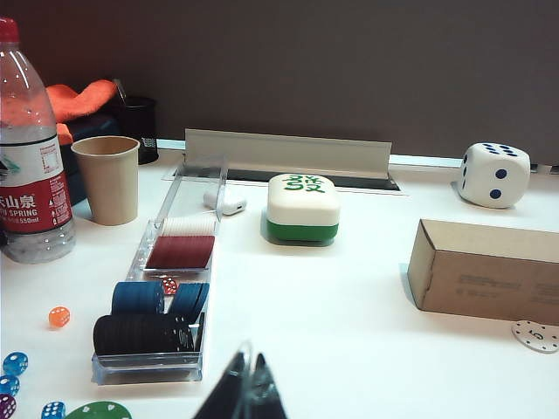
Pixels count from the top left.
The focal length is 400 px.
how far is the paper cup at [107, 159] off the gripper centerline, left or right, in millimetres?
left 193

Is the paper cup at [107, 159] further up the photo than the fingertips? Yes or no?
Yes.

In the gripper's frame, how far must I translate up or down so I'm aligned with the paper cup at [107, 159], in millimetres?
down 85

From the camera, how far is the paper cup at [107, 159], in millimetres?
442

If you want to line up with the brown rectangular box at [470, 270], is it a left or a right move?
right

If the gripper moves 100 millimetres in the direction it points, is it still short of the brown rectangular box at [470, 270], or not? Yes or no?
Yes.

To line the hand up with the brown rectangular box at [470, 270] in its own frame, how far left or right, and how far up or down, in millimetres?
right 171; down 141

